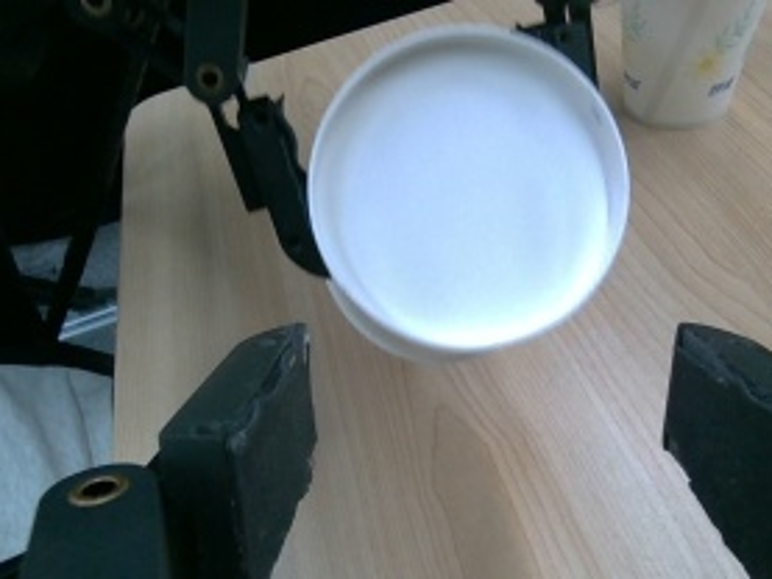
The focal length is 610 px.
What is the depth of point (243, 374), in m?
0.081
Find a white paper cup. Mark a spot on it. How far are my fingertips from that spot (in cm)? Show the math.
Where the fingertips would meet: at (490, 369), depth ≈ 11.2 cm
White paper cup: at (469, 168), depth ≈ 10.7 cm
Forward = object depth - fingertip depth = 10.7 - 11.2 = -0.5 cm
Right of the fingertips ≈ -0.4 cm
Down from the fingertips ≈ -3.6 cm
Total distance = sqrt(forward^2 + right^2 + down^2) = sqrt((-0.5)^2 + (-0.4)^2 + (-3.6)^2) = 3.7 cm
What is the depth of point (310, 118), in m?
0.360
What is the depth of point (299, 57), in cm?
41.2
